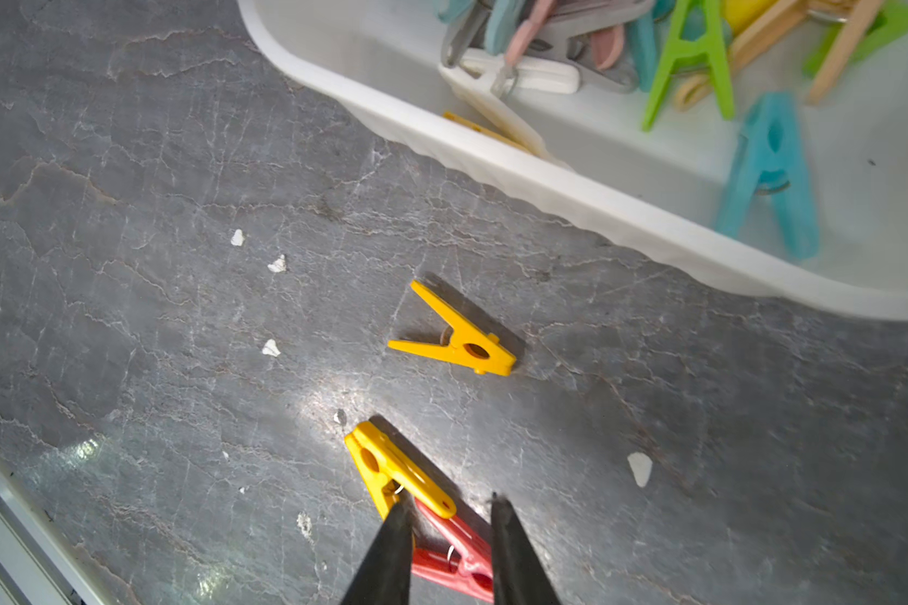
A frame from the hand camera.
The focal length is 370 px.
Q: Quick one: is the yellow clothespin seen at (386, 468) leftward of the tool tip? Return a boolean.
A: True
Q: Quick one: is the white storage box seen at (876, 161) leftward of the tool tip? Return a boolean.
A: False
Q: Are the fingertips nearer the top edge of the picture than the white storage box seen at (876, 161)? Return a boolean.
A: False
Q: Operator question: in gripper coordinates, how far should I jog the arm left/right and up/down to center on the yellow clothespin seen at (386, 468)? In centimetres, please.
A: left 2.5, down 3.9
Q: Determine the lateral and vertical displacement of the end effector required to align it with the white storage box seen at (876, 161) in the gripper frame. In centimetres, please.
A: right 15.5, up 7.5
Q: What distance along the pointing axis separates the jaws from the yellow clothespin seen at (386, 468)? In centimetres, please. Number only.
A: 5.3
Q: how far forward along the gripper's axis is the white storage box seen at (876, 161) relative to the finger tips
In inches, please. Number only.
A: 3.1
